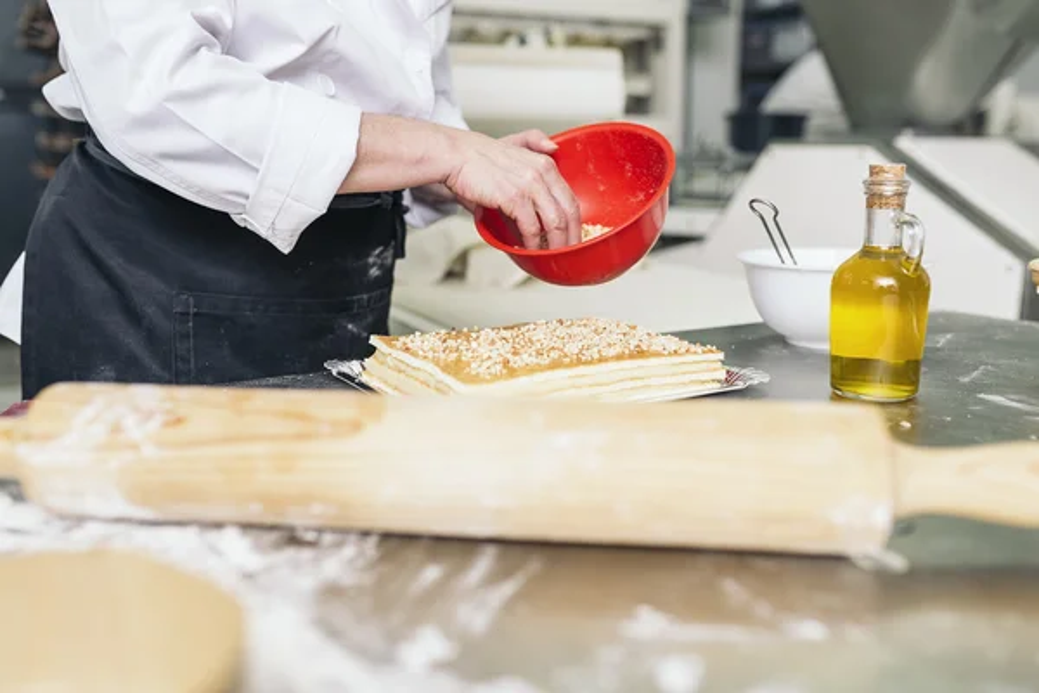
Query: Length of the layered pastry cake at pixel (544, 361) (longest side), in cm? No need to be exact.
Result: 31
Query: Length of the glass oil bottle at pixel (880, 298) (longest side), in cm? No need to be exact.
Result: 21
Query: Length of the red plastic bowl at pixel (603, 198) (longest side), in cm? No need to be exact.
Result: 20
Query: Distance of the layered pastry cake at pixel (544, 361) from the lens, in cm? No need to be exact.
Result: 129
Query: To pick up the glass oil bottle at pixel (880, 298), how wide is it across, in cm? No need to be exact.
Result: 9
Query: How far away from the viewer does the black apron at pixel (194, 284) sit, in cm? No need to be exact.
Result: 163
